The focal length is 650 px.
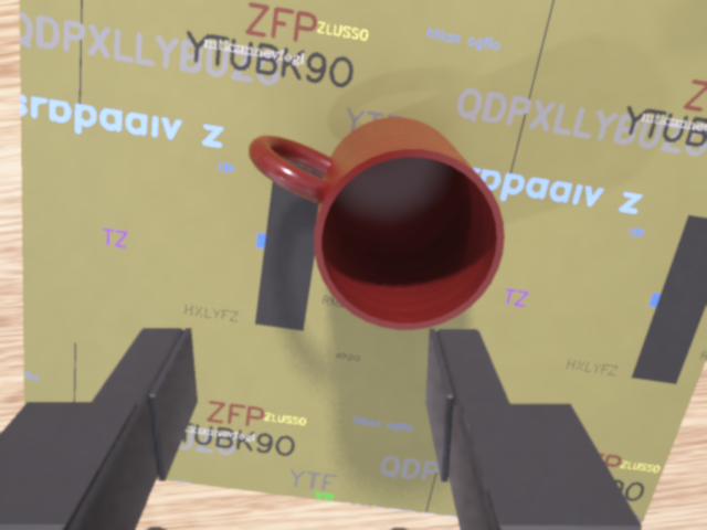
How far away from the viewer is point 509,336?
1.224ft

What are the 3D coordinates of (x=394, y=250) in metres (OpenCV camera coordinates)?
(0.022, -0.008, 0.350)

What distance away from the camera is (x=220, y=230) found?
0.35 metres

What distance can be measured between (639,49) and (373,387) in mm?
228

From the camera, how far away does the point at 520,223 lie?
350mm

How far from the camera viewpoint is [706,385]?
0.39 m

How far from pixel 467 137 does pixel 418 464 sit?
201 mm

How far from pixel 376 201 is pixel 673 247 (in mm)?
165

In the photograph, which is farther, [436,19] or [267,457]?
[267,457]

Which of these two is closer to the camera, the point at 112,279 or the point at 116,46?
the point at 116,46

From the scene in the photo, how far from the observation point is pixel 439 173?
0.34 m

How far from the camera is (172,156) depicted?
33.6 centimetres

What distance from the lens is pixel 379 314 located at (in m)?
0.27

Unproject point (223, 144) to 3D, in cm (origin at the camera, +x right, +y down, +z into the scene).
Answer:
(-6.6, -6.2, 33.4)

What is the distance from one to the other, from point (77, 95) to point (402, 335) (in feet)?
0.70

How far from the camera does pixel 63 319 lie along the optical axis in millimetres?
367

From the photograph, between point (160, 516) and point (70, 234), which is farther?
point (160, 516)
